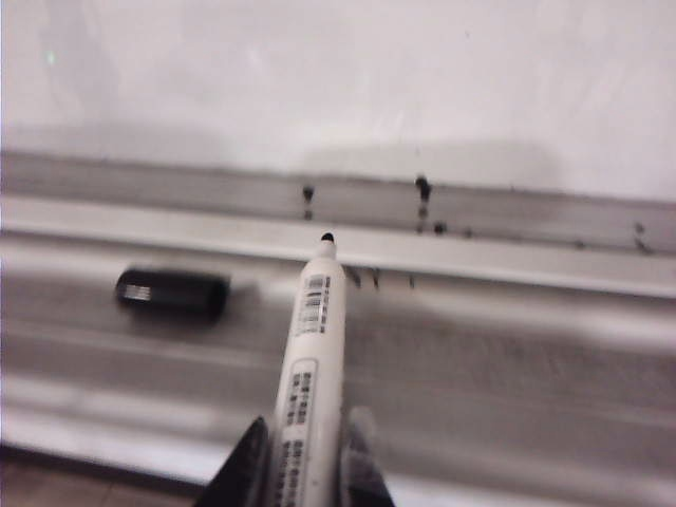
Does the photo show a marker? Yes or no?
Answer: Yes.
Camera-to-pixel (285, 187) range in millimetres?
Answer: 163 mm.
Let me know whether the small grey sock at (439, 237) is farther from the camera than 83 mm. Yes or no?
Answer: I can't find the small grey sock in this picture.
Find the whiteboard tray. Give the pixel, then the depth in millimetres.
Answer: (506, 349), 148 mm
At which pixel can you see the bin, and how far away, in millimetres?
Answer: I don't see any bin in this image.
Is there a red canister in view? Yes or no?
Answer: No.
